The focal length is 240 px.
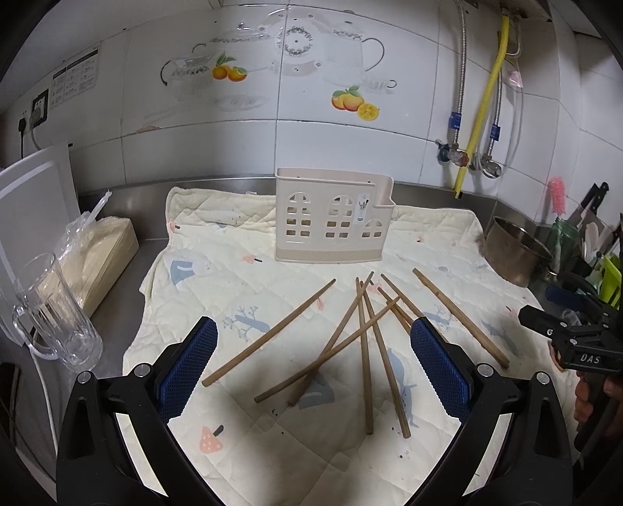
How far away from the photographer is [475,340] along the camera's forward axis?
10.44 inches

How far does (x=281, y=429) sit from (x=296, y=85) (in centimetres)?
49.8

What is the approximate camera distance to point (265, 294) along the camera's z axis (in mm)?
325

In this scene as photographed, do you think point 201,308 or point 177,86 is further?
point 177,86

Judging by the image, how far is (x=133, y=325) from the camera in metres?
0.247

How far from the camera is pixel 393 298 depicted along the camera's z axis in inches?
13.24

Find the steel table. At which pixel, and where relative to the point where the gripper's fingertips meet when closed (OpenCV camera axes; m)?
[117,311], offset (-0.292, 0.054, 0.129)

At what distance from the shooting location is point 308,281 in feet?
1.175

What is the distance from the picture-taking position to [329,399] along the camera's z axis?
0.202m

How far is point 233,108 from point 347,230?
301 millimetres

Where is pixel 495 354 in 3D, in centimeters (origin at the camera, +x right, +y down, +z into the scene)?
(25.0, 14.1, 23.6)

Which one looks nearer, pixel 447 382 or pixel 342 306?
pixel 447 382

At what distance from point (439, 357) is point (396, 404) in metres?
0.168

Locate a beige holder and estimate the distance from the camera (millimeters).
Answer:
(331, 222), 363 millimeters

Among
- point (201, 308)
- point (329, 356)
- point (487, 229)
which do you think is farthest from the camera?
point (487, 229)

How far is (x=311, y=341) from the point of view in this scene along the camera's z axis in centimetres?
26.5

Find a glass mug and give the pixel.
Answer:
(53,311)

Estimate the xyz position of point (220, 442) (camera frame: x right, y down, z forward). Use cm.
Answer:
(-8.2, 16.8, 14.9)

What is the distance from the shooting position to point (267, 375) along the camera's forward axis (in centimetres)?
22.0

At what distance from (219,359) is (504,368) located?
1.182 feet
